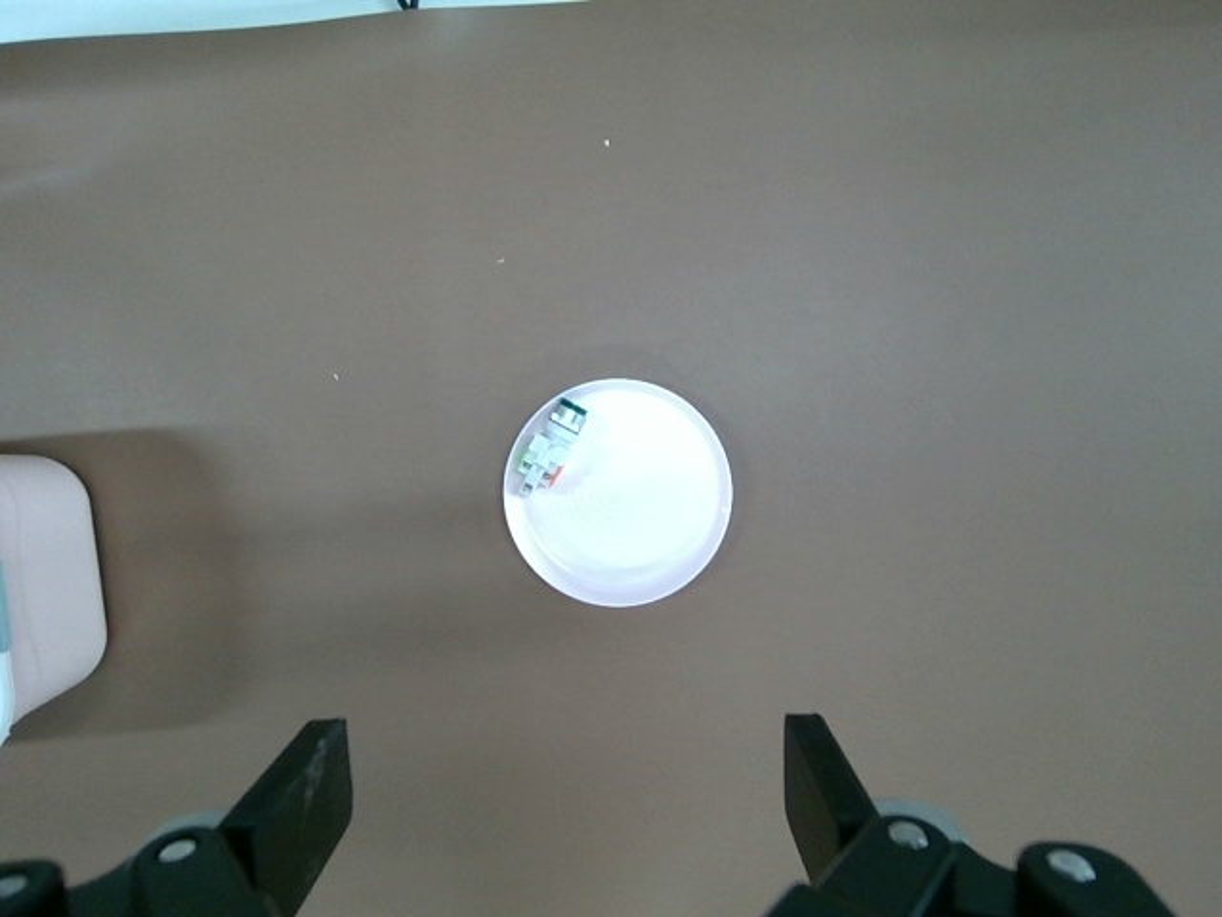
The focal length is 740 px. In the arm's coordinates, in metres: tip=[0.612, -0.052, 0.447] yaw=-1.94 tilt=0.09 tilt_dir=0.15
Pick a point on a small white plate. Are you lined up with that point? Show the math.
Small white plate: pixel (634, 516)
Where the gripper would land: (621, 511)
Error right in the image ≈ 0.011 m
Error up in the image ≈ -0.004 m
Image right, in the arm's axes = (cos(yaw), sin(yaw)) = (cos(-1.94), sin(-1.94)) = (-0.361, -0.933)
Image up, in the arm's axes = (-sin(yaw), cos(yaw)) = (0.933, -0.361)
Move = error right × image right + error up × image up = 0.011 × (-0.361, -0.933) + (-0.004) × (0.933, -0.361) = (-0.008, -0.009) m
Goal = tip + move = (0.612, -0.052) + (-0.008, -0.009) = (0.604, -0.061) m
Length of the move = √((-0.008)² + (-0.009)²) = 0.012 m
Lined up (within 0.02 m)? 0.012 < 0.02, so yes
